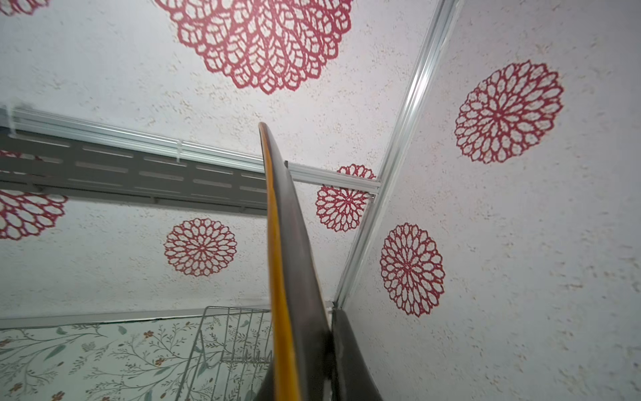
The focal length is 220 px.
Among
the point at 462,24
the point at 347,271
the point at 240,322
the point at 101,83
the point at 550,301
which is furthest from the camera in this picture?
the point at 347,271

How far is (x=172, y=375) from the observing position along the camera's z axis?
46.6 cm

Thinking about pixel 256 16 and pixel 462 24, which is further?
pixel 462 24

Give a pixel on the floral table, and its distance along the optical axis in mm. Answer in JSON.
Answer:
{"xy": [87, 354], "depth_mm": 459}

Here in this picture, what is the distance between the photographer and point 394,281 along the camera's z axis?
608mm

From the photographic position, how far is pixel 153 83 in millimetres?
422

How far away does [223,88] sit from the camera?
18.11 inches

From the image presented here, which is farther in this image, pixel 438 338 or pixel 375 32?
pixel 375 32

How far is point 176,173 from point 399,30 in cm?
57.9

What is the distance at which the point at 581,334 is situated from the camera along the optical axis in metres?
0.293

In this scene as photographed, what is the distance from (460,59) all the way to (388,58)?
0.513 ft

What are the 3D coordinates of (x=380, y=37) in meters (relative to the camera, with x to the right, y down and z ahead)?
(0.143, -0.344, 0.519)

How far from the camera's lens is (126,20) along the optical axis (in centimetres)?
37.9

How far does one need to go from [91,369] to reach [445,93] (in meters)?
0.928

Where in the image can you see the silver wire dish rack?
[229, 340]

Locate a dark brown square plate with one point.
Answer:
(289,243)

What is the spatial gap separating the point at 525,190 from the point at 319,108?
423mm

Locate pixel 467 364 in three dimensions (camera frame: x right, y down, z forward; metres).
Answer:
(0.278, 0.294, 0.416)

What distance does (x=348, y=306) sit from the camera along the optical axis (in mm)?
790

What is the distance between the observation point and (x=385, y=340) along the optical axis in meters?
0.614
